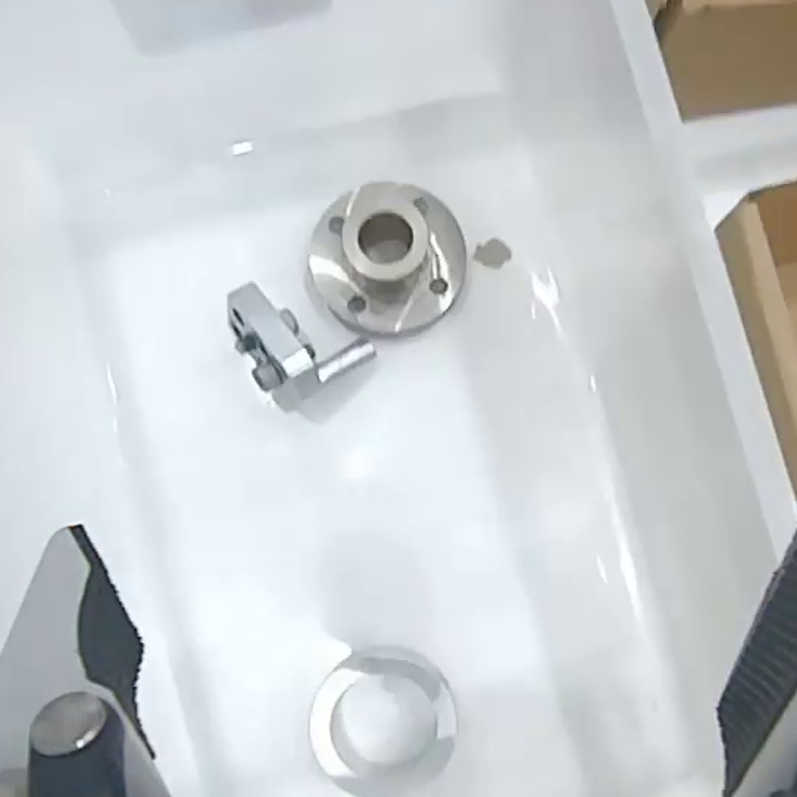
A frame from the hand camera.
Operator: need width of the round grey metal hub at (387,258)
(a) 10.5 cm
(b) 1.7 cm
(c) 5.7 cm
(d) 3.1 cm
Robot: c
